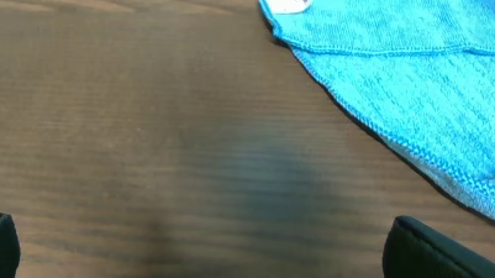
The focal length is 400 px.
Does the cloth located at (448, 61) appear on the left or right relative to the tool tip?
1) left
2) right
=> 2) right
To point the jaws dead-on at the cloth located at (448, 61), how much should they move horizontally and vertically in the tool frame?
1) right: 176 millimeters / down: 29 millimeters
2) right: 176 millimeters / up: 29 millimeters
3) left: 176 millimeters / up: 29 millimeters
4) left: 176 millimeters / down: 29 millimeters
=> 1) right: 176 millimeters / down: 29 millimeters
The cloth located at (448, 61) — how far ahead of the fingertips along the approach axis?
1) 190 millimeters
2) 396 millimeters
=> 1) 190 millimeters
